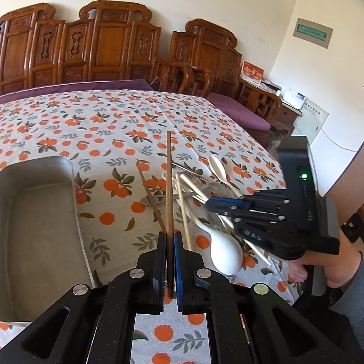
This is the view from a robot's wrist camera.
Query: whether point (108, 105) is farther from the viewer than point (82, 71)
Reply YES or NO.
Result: NO
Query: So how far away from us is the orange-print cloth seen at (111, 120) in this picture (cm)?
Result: 43 cm
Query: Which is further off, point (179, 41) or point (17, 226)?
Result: point (179, 41)
